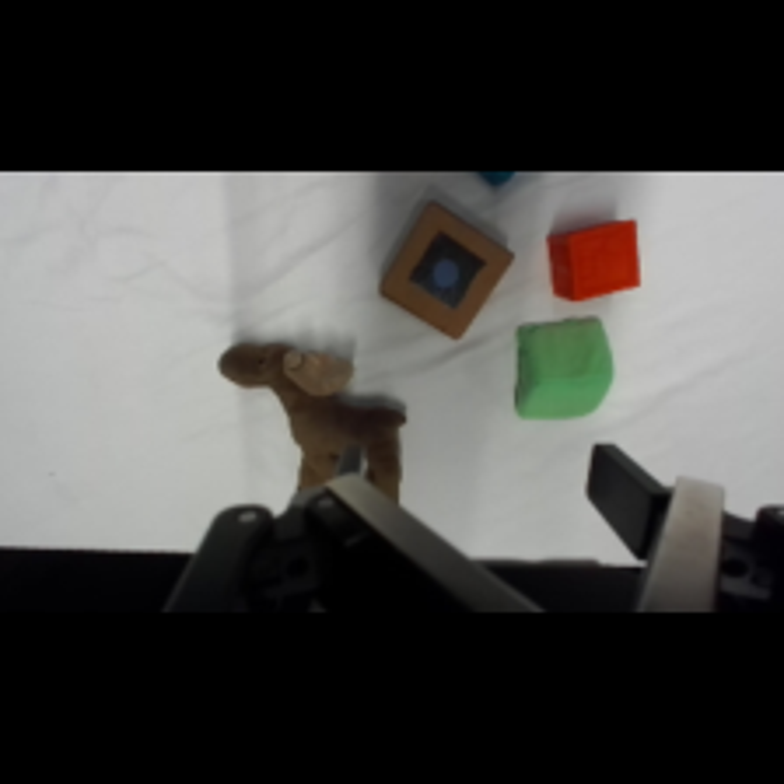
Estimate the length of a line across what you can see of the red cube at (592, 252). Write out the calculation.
Physical span ≈ 5.8 cm
Opposite edges: (590, 226), (598, 296)
Span in pixels = √((598 - 590)² + (296 - 226)²) = 70 px
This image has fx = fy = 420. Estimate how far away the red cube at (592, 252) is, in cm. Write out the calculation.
Depth = focal length · physical span / span in pixels = 420 · 5.8 / 70 = 34.8 cm
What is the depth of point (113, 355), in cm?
44.0
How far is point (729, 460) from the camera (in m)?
0.475
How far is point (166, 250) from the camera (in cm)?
40.6
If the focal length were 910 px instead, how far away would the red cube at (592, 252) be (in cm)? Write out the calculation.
Depth = focal length · physical span / span in pixels = 910 · 5.8 / 70 = 75.4 cm
